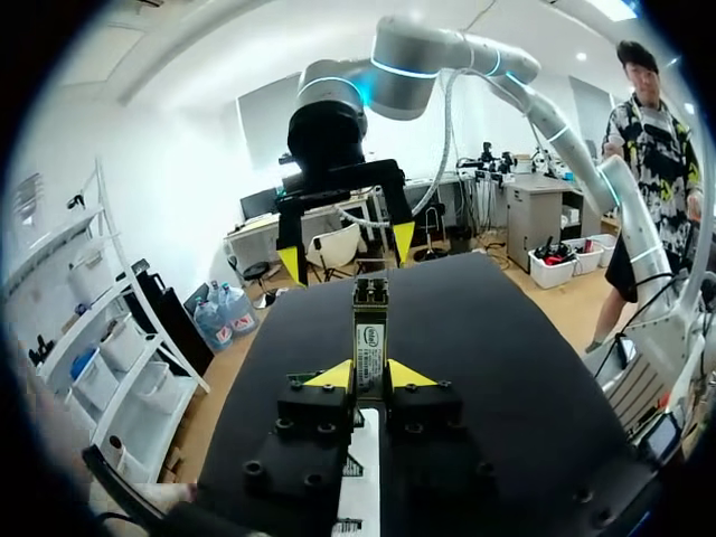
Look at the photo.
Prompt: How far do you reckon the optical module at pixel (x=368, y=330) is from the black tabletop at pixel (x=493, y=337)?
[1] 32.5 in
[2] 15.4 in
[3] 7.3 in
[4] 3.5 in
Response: 2

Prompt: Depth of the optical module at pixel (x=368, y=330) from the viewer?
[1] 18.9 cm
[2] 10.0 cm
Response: 2

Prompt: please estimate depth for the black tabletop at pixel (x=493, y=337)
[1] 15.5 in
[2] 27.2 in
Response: 1

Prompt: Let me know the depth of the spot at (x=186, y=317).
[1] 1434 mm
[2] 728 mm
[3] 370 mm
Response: 1

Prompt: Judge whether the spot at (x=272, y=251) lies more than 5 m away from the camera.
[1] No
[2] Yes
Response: 1

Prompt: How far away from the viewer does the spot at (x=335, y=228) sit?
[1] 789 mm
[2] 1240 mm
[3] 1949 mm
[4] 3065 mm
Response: 4

